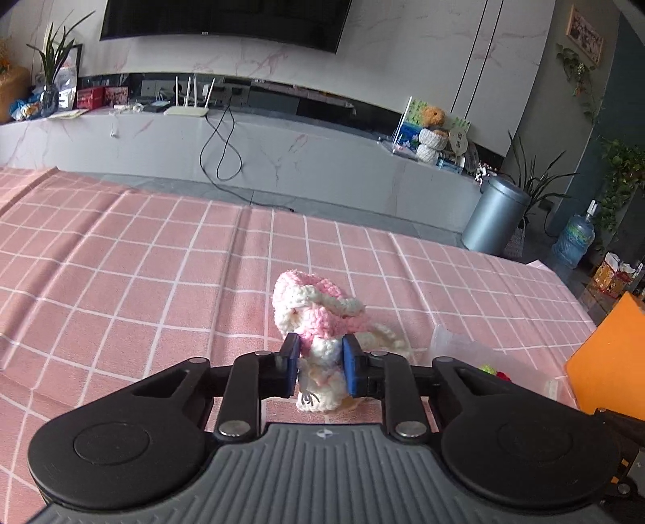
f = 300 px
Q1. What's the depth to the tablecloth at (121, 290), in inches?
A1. 8 in

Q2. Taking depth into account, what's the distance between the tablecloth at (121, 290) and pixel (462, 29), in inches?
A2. 70 in

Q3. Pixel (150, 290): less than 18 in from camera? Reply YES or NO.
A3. YES

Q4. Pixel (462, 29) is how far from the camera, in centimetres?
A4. 107 cm

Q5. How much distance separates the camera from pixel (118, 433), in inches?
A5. 2 in

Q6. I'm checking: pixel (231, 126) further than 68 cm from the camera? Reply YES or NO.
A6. YES

